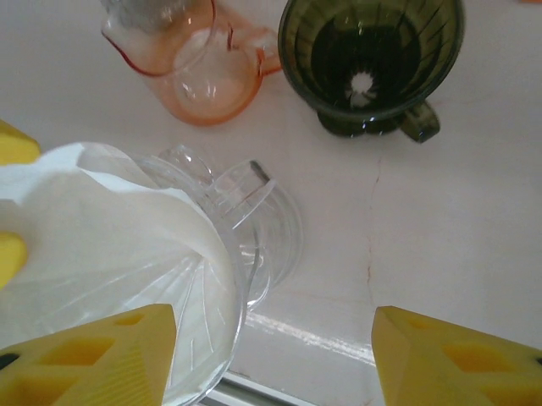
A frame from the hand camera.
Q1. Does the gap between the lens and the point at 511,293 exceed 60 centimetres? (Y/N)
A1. N

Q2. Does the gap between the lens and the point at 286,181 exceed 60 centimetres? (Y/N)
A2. N

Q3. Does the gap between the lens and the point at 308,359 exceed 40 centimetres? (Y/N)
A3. N

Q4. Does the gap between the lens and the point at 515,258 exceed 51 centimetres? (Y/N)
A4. N

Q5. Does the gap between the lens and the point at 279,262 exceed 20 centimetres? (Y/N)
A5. Y

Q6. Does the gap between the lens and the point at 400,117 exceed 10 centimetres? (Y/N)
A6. Y

